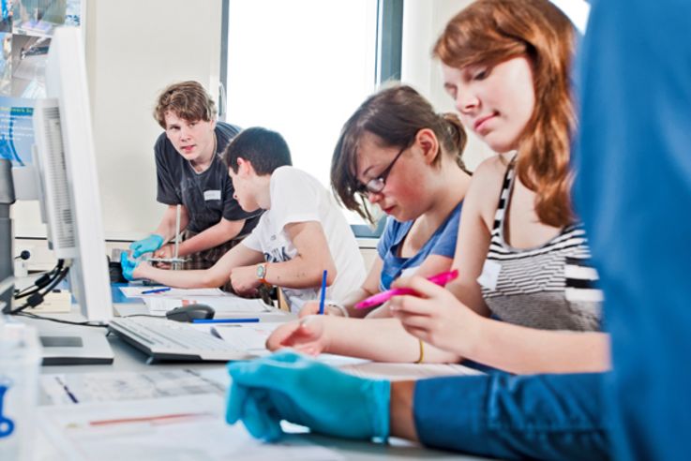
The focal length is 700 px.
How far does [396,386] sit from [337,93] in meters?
3.25

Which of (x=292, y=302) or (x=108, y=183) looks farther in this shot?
(x=108, y=183)

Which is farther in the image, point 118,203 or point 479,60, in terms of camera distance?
point 118,203

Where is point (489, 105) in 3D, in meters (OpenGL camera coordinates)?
(0.24, 0.21, -1.17)

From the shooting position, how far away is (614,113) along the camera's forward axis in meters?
0.35

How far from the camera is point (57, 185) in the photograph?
93 centimetres

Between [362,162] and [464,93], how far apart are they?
458mm

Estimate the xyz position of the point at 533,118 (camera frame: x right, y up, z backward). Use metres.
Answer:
(0.30, 0.18, -1.12)

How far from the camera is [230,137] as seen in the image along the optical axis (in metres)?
3.15

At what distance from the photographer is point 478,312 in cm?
126

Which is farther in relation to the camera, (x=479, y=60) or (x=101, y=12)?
(x=101, y=12)

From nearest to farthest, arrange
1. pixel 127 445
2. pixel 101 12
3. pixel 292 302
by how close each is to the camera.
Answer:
pixel 127 445, pixel 292 302, pixel 101 12

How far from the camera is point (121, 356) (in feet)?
3.52

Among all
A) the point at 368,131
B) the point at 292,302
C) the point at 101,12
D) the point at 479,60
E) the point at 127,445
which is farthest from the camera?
the point at 101,12

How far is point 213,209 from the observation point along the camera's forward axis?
3045 millimetres

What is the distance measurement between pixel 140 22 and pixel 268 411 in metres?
2.93

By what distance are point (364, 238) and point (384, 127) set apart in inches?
84.7

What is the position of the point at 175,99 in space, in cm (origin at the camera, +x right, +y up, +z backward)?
(-70, 54, -289)

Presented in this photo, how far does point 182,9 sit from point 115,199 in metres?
0.94

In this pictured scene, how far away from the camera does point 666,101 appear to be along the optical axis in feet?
1.10

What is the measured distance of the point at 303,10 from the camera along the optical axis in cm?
367

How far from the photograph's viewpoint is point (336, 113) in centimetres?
377

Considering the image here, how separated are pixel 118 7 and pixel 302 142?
109 cm
